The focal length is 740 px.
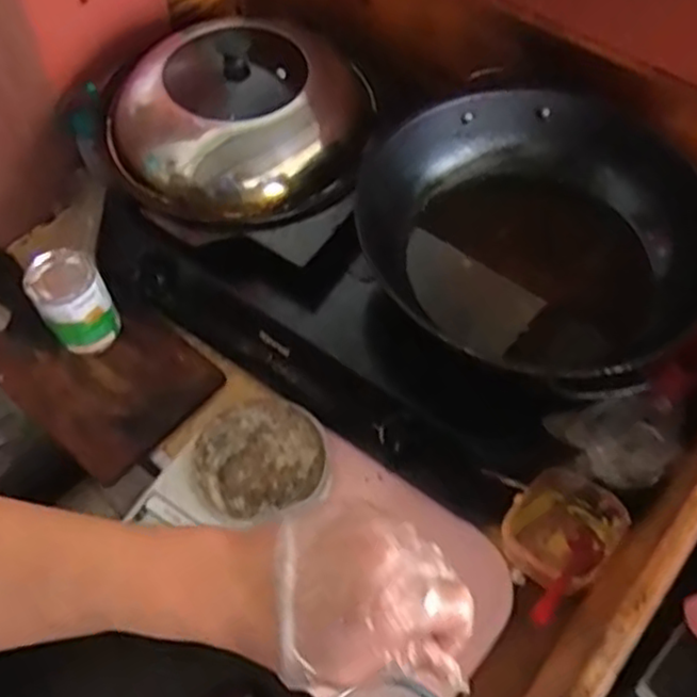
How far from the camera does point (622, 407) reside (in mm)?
695

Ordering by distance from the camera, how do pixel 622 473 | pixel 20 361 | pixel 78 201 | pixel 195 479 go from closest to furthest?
1. pixel 622 473
2. pixel 195 479
3. pixel 20 361
4. pixel 78 201

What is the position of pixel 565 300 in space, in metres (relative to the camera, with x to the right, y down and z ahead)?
(0.215, -0.048, 0.731)

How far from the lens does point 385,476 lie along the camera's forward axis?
2.559 feet

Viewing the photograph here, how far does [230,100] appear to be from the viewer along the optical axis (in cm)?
80.1

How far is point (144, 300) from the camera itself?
844mm

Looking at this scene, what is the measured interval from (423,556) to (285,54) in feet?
1.948

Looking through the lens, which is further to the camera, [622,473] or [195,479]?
[195,479]

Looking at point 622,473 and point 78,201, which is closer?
point 622,473

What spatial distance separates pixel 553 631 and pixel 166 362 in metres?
0.490

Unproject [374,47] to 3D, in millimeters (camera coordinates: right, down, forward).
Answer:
(34, -388, 950)

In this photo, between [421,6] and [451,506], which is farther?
[421,6]

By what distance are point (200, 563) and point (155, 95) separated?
1.999ft

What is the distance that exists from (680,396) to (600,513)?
0.452 ft

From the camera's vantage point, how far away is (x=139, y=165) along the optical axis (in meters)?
0.838

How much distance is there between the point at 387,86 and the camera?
3.188 ft

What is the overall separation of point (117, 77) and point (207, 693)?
3.360 ft

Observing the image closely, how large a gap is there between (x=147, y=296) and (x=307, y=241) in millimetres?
210

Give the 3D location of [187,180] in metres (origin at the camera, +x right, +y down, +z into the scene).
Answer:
(-0.179, -0.186, 0.819)

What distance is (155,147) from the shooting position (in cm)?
83.3

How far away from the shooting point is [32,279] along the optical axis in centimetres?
77.3

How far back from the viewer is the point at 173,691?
4.242 feet

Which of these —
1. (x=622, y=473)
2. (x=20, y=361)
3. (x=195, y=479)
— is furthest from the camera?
(x=20, y=361)
